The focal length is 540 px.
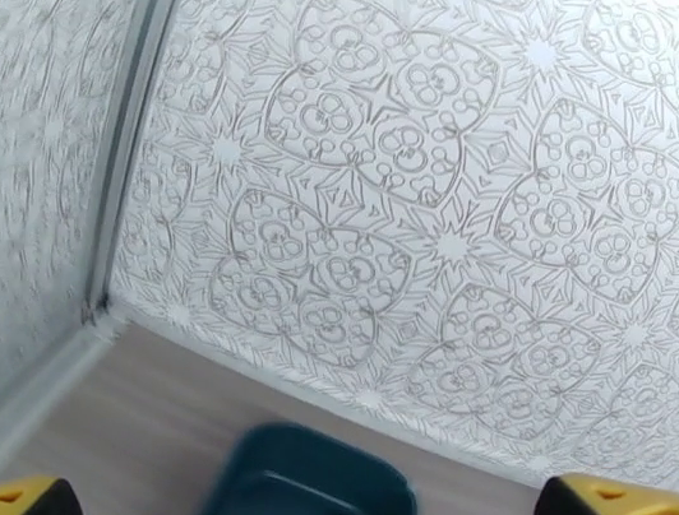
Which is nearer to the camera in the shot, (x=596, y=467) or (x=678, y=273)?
(x=678, y=273)

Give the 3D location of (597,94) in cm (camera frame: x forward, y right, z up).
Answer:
(44.5, 24.7, 15.2)

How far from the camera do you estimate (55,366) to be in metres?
0.491

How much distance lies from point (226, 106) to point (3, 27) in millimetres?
248

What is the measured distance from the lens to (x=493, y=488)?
0.557 metres

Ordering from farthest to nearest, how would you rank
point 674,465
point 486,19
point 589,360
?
1. point 674,465
2. point 589,360
3. point 486,19

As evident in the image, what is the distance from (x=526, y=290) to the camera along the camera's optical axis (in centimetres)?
52.5

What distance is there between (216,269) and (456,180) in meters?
0.267

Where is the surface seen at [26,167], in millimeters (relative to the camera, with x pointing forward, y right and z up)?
(385, -257, 76)

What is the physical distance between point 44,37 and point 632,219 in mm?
554

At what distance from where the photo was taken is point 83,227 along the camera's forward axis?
0.525m

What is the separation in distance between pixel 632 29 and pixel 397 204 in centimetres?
29.8

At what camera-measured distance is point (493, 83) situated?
45.9 centimetres

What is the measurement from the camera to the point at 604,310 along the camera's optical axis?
51.9cm

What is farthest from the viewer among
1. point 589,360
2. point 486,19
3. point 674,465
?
point 674,465

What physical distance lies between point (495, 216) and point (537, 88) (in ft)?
0.425

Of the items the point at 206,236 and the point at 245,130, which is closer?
the point at 245,130

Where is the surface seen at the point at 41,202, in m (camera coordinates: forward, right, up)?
(0.426, -0.265, 0.051)

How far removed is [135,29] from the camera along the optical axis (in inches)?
17.87

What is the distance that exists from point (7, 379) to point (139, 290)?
0.640 feet

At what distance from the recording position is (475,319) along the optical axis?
54.5 cm

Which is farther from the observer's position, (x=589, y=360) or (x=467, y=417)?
(x=467, y=417)

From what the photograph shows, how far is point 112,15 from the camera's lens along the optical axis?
0.412m
